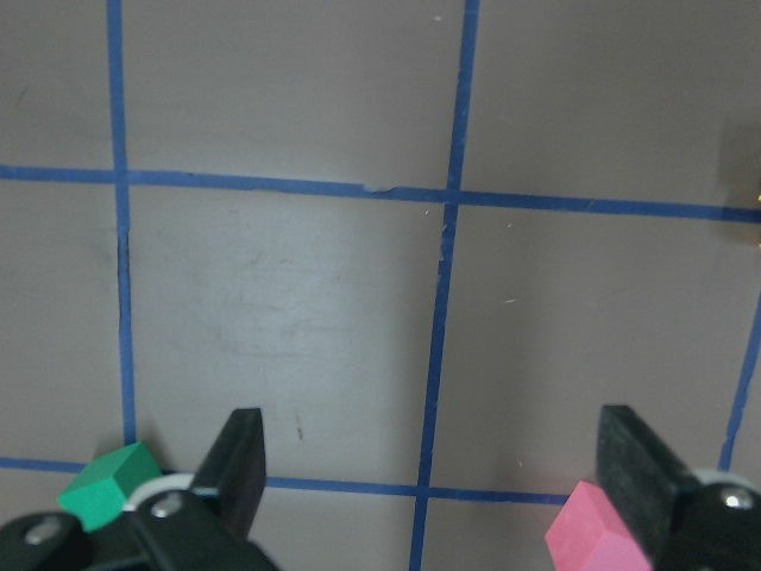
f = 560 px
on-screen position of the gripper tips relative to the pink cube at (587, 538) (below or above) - above
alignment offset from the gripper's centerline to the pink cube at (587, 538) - right 125 mm and down 189 mm
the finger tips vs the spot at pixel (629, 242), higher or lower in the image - lower
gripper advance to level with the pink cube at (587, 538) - 206 mm
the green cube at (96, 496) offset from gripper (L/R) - left 223 mm
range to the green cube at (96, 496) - 392 mm
